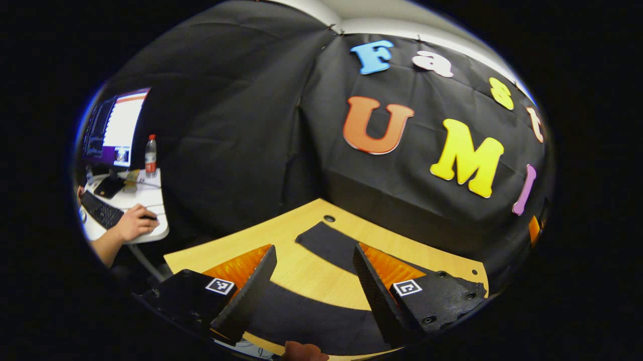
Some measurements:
Operator: From pixel (301, 253), how far is the table at (306, 273)? Round it. Tell me briefly.
Robot: That's roughly 3 inches.
Operator: Does pixel (301, 253) sit beyond the 13 inches mark from the camera?
Robot: yep
Operator: Which is nearest the camera out of the table at (306, 273) and pixel (417, 155)? Tell me briefly.
Robot: Should be the table at (306, 273).
Operator: depth of pixel (389, 213)
Round it. Tell me briefly.
Robot: About 28 inches from the camera.
Operator: Give the range difference of pixel (405, 267) relative to pixel (391, 294). Round it. Tell me briefly.
Robot: Estimated 1 inch.
Operator: Compared with pixel (386, 287), is pixel (280, 150) farther from the camera?
Robot: yep
